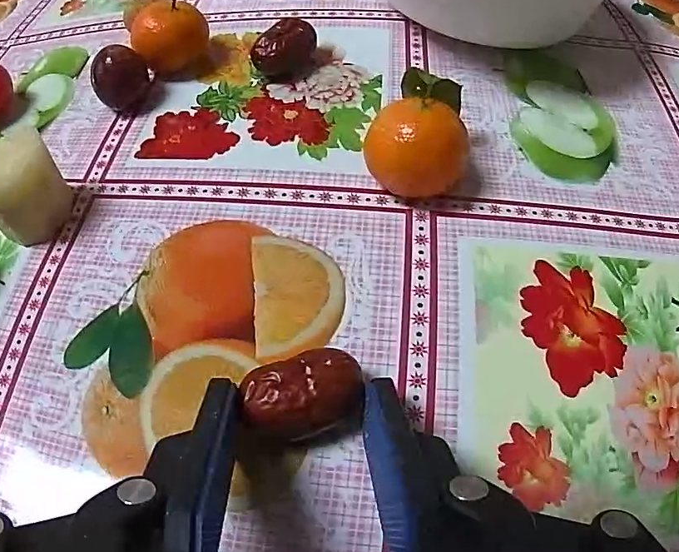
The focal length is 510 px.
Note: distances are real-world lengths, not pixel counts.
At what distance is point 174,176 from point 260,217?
1.58 inches

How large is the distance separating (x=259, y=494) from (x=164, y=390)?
0.129 feet

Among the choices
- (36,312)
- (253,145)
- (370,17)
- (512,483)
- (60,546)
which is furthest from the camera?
(370,17)

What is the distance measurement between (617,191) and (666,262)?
0.110 feet

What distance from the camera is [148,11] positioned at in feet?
0.643

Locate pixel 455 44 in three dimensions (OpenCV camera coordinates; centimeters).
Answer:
(5.6, -10.8, 21.9)

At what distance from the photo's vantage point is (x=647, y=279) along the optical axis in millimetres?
148

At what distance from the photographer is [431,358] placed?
13.7 cm

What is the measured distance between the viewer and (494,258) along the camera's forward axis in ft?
0.508

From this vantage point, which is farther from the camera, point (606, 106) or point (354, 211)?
point (606, 106)

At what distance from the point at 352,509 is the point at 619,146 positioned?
0.169 meters

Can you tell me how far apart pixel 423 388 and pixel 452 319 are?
0.023 metres

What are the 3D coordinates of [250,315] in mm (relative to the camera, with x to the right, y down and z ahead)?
(-26, 12, 145)

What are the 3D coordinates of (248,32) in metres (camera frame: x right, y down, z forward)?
(-0.043, -0.119, 0.228)

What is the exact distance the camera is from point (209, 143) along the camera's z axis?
7.35 inches

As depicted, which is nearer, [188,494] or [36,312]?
[188,494]

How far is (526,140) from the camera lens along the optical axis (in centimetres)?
18.5

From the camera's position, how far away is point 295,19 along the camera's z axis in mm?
202

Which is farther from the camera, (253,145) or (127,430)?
(253,145)

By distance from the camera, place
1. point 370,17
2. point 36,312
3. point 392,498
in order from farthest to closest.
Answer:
1. point 370,17
2. point 36,312
3. point 392,498

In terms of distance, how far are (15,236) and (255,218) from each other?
0.089m

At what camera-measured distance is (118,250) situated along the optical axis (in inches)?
6.28

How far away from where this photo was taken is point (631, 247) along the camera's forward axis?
0.155 m
